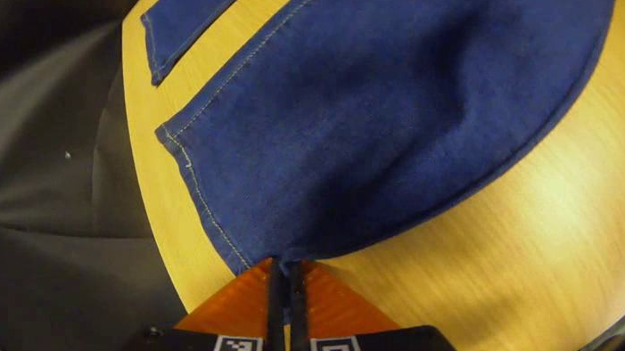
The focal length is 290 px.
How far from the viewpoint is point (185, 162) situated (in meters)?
0.214

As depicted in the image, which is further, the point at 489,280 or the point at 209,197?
the point at 209,197

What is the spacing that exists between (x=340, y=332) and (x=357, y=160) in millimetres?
96

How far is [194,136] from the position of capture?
214 millimetres

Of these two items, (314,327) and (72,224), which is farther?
(72,224)

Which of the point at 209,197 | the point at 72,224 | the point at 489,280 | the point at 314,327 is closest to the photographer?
the point at 314,327

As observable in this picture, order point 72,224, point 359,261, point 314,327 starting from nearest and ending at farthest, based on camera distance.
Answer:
1. point 314,327
2. point 359,261
3. point 72,224

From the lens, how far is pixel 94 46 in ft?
1.183

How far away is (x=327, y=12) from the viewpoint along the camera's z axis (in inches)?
6.41

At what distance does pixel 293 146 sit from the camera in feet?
0.551

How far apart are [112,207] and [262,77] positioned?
42.0cm

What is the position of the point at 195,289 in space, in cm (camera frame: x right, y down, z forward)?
(-8.9, 10.8, 19.9)

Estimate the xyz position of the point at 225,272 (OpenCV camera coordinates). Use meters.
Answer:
(-0.059, 0.080, 0.185)

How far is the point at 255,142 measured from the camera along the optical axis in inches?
7.29

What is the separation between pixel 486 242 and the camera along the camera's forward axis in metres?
0.116

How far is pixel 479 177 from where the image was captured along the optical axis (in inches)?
4.69

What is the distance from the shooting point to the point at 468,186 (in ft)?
0.399

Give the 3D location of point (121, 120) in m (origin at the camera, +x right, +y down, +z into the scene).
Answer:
(-0.365, -0.106, 0.448)

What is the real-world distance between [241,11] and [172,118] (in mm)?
130

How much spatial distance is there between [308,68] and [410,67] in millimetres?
65

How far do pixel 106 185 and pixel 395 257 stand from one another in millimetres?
509

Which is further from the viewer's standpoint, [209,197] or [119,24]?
[119,24]

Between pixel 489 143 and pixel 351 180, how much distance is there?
7.4 cm
